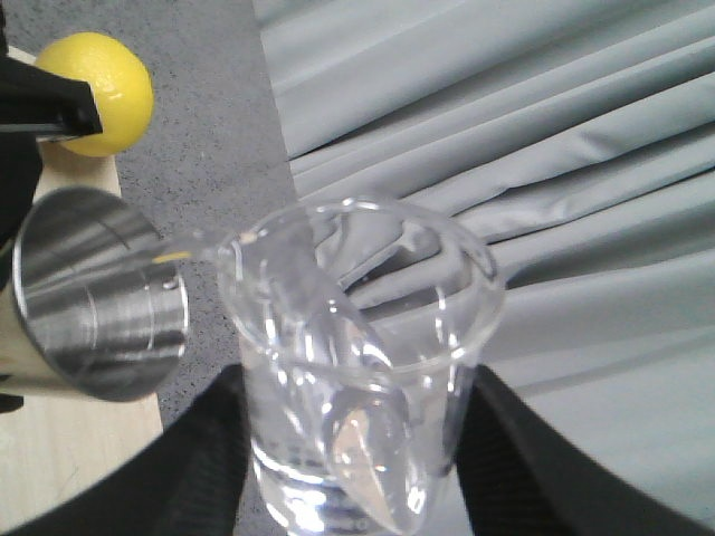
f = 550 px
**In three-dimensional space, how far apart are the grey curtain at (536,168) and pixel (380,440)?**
Roughly 56.0 cm.

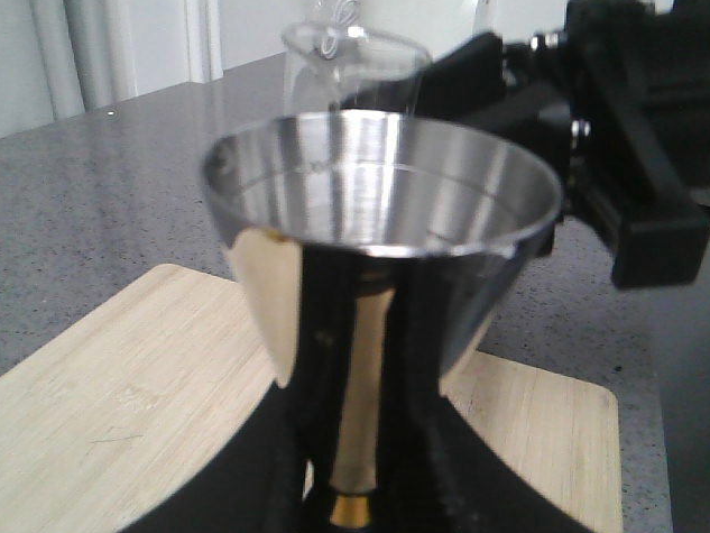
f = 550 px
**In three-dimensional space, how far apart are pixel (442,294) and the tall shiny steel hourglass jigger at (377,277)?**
Roughly 0.9 cm.

